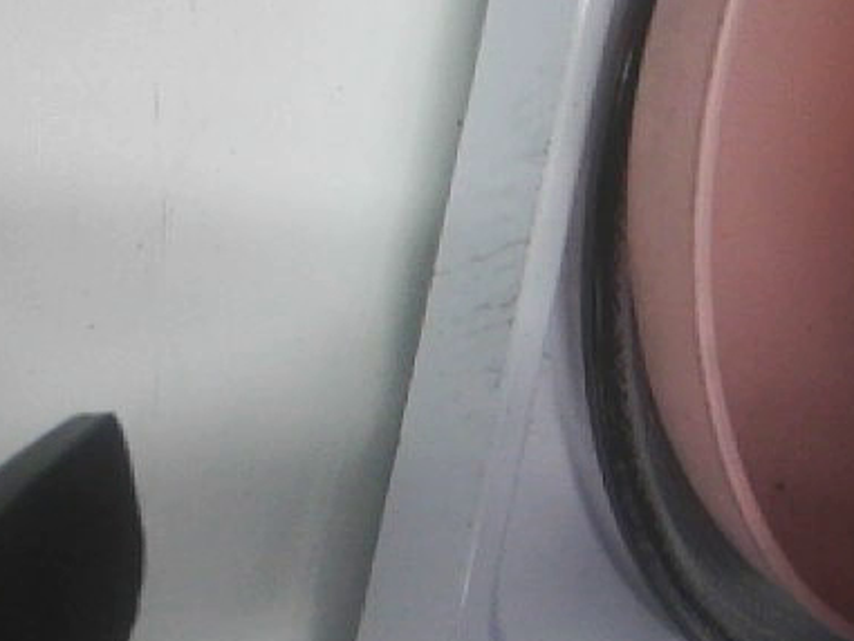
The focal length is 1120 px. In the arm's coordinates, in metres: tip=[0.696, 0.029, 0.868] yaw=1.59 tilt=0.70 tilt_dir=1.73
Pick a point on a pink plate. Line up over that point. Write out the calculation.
Pink plate: pixel (803, 328)
Going straight down, the gripper lands at: (119, 242)
Error right in the picture: about 0.129 m
Error up in the picture: about -0.033 m
Picture right, in the arm's axes = (cos(yaw), sin(yaw)) = (cos(1.59), sin(1.59)) = (-0.019, 1.000)
Picture up, in the arm's axes = (-sin(yaw), cos(yaw)) = (-1.000, -0.019)
Move = error right * picture right + error up * picture up = 0.129 * (-0.019, 1.000) + (-0.033) * (-1.000, -0.019) = (0.031, 0.130) m
Target = tip + move = (0.696, 0.029) + (0.031, 0.130) = (0.727, 0.159) m
Distance to move = sqrt(0.031^2 + 0.130^2) = 0.134 m
Already lined up (within 0.02 m)? 0.134 >= 0.02, so no
